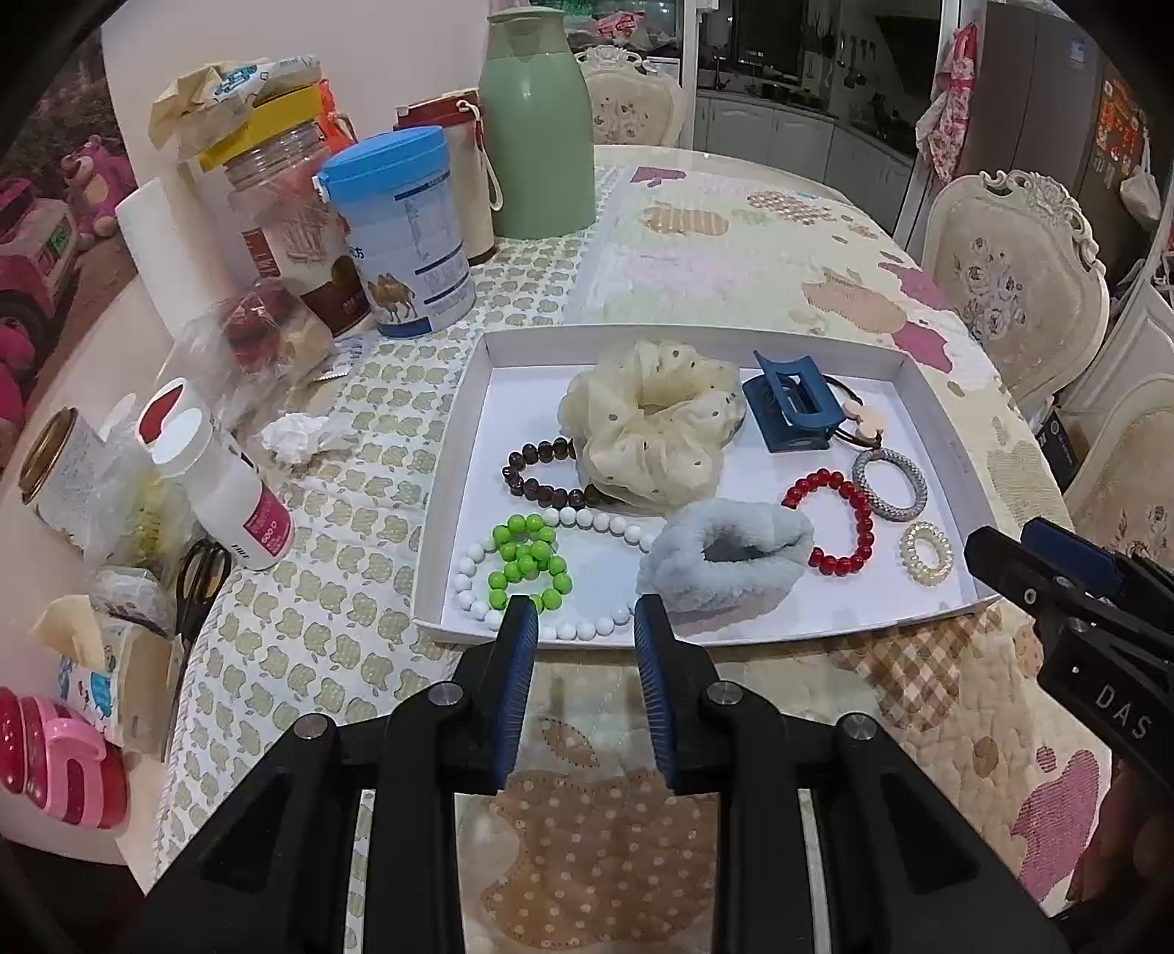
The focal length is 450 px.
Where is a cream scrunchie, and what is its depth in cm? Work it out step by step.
Position in the image: (650, 419)
Edge pixels: (569, 389), (720, 449)
Size in pixels = √((720 - 569)² + (449 - 389)²) = 162 px
Real size ≈ 9.0 cm
Distance from the camera = focal length × real size / size in pixels = 450 × 9.0 / 162 = 25.0 cm
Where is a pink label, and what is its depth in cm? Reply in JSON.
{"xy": [271, 521], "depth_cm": 22.6}
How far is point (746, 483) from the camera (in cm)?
25.7
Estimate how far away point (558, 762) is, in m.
0.18
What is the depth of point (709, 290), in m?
0.38
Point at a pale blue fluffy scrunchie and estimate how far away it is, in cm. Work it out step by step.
Position in the image: (719, 555)
Edge pixels: (724, 500), (724, 609)
Size in pixels = 609 - 500 = 109 px
Real size ≈ 4.7 cm
Distance from the camera = focal length × real size / size in pixels = 450 × 4.7 / 109 = 19.4 cm
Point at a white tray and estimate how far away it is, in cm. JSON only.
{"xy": [515, 379], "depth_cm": 31.4}
